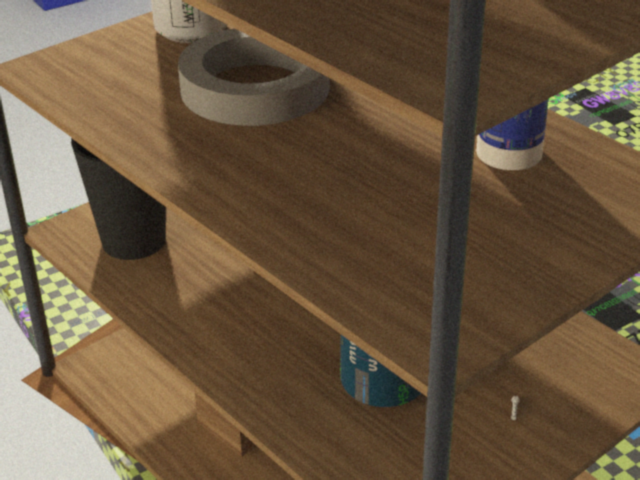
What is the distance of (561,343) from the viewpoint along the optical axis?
32.73 inches

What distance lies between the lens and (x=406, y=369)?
58.3 centimetres

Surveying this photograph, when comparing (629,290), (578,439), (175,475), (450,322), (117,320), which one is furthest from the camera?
(629,290)

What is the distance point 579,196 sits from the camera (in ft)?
2.33

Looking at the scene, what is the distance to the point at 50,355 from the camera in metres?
1.03

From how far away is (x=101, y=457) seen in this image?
1.86 metres

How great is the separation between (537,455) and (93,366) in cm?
47.1

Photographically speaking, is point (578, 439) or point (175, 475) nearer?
point (578, 439)

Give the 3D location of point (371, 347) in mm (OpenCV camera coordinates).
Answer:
(28, 58, 599)

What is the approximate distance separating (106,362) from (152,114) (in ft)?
1.09

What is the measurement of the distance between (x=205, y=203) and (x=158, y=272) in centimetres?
21.2

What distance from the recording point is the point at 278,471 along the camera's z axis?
93.9cm

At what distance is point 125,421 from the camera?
98.9cm

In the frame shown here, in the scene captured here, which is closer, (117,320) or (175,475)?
(117,320)

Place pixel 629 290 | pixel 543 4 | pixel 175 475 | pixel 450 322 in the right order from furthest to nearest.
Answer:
1. pixel 629 290
2. pixel 175 475
3. pixel 543 4
4. pixel 450 322

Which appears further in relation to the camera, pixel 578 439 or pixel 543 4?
pixel 578 439

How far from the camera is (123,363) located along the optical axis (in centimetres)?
105.1

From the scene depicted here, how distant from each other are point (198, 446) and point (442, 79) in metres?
0.54

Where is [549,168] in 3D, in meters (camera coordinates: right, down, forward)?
(0.152, -0.047, 0.739)

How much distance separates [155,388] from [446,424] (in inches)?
19.82

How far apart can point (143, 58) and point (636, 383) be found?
445mm

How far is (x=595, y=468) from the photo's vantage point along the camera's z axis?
0.95 metres

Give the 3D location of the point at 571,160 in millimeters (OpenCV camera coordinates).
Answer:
(168, -53, 746)
